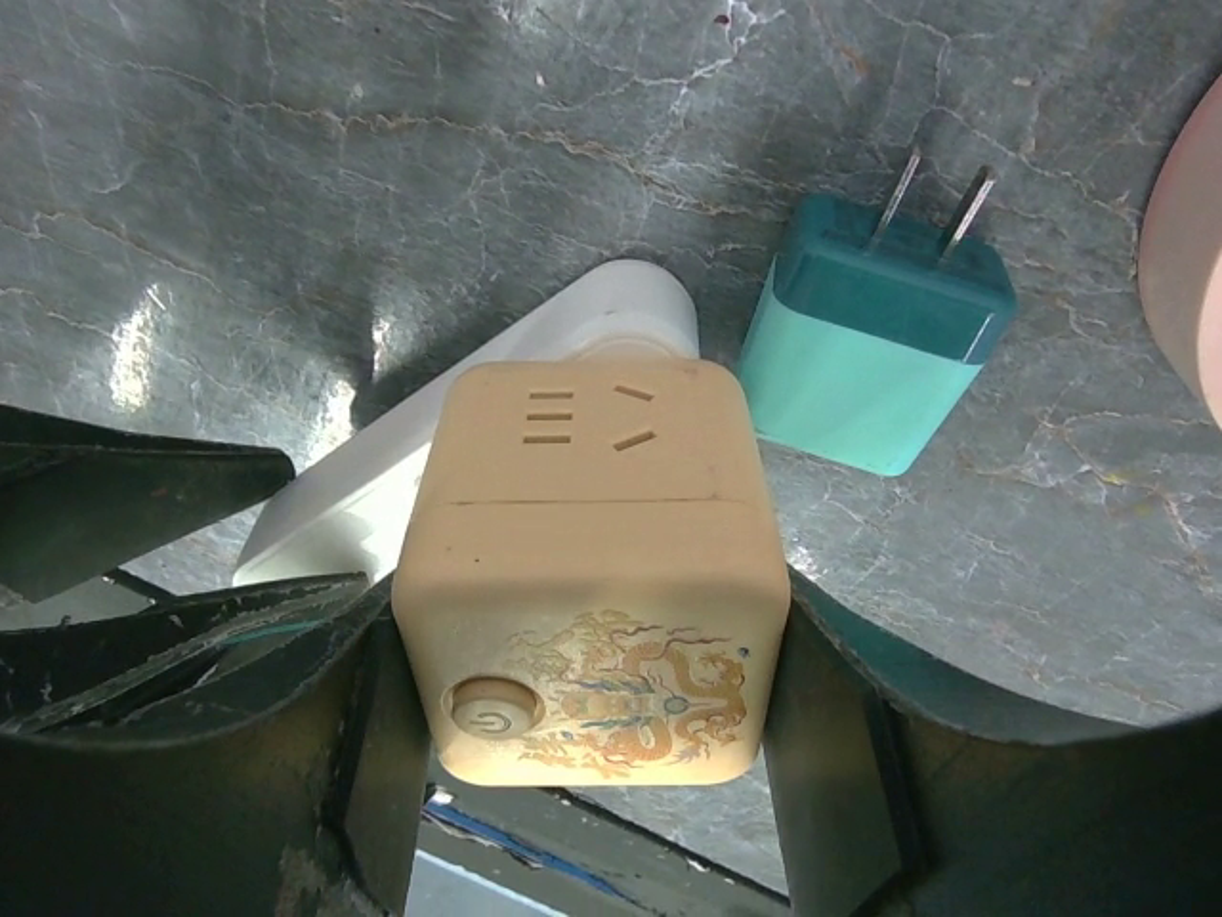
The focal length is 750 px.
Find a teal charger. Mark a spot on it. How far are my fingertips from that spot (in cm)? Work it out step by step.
Where the fingertips would meet: pixel (597, 565), depth ≈ 14.9 cm
Teal charger: pixel (869, 354), depth ≈ 13.7 cm
Ahead = object depth - fingertip depth = 13.7 - 14.9 = -1.2 cm
Right of the fingertips ≈ 5.0 cm
Down from the fingertips ≈ -4.0 cm
Distance = √(ahead² + right² + down²) = √((-1.2)² + 5.0² + (-4.0)²) = 6.5 cm
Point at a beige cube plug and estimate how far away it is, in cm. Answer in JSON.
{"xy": [592, 556], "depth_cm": 10.2}
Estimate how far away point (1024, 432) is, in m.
0.171
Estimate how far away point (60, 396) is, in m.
0.236
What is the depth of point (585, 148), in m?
0.151
